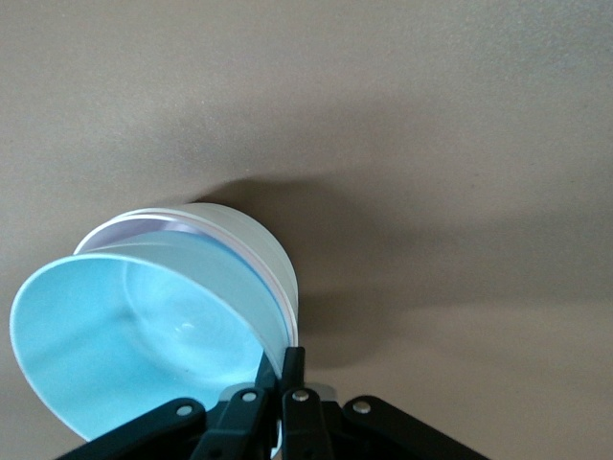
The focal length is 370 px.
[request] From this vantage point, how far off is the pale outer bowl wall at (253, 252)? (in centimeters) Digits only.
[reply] 15.7
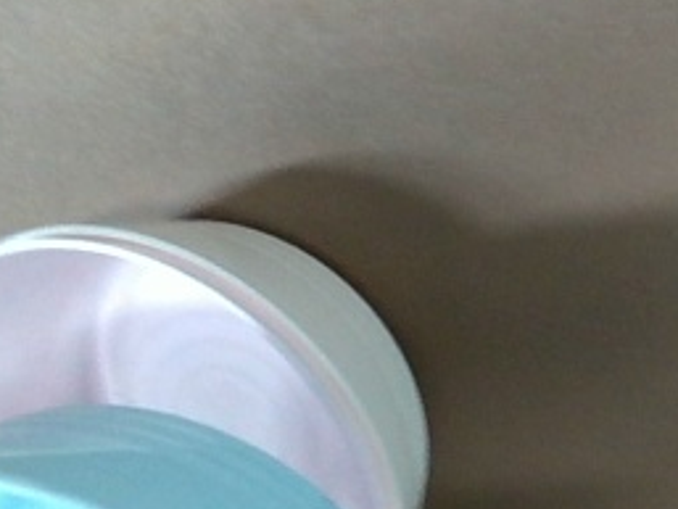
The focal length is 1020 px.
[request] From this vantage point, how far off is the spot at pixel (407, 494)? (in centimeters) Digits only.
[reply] 21.8
